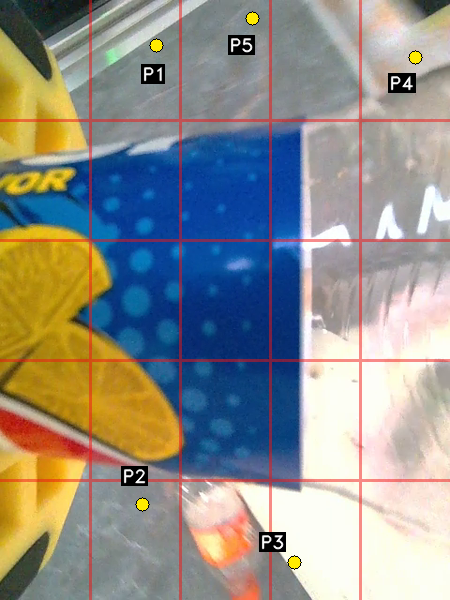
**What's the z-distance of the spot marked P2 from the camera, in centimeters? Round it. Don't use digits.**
thirty-seven centimetres

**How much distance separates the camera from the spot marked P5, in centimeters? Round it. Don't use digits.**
forty-four centimetres

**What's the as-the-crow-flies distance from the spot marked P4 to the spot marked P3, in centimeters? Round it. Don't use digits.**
sixty-three centimetres

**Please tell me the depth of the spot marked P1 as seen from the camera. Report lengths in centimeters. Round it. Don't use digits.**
forty centimetres

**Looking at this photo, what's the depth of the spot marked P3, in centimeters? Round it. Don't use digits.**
twenty-six centimetres

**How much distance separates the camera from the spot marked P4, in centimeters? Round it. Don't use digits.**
fifty-one centimetres

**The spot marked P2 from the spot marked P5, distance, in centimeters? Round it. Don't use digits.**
fifty-seven centimetres

